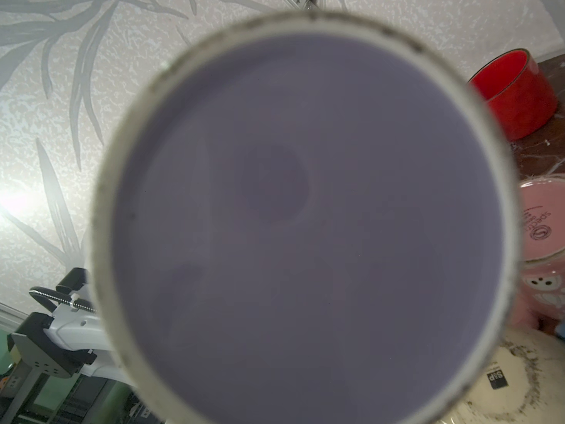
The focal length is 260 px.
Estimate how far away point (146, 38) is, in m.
0.62
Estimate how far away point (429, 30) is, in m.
0.55
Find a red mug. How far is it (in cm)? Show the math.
Location: (513, 88)
Opposite edges: (493, 60), (540, 127)
Size in the image = sqrt((540 - 493)^2 + (127 - 60)^2) = 82 px
Actual size: about 11.3 cm
Depth = focal length * actual size / size in the image = 260 * 11.3 / 82 = 35.8 cm
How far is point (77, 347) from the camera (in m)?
0.31
